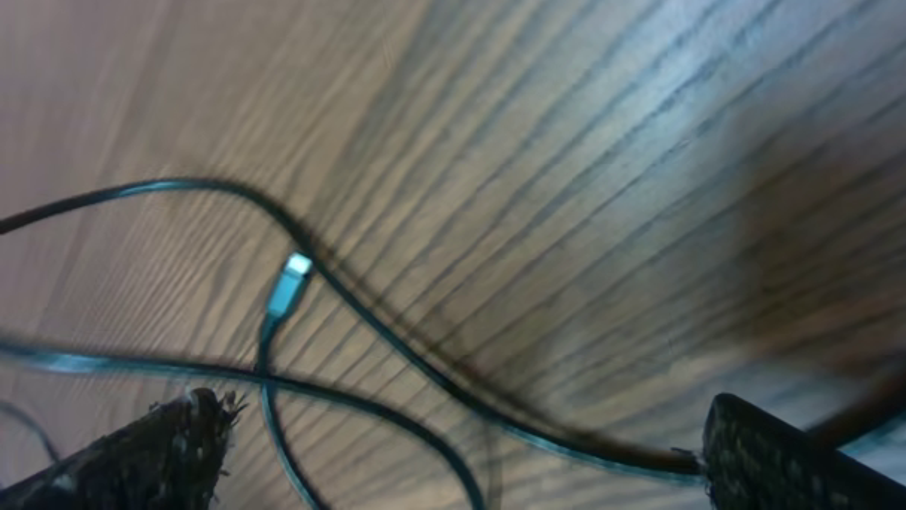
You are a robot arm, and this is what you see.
L/R offset to the silver plug seen at (x=291, y=285): 7.0cm to the left
axial distance tip to the silver plug seen at (x=291, y=285): 8.8cm
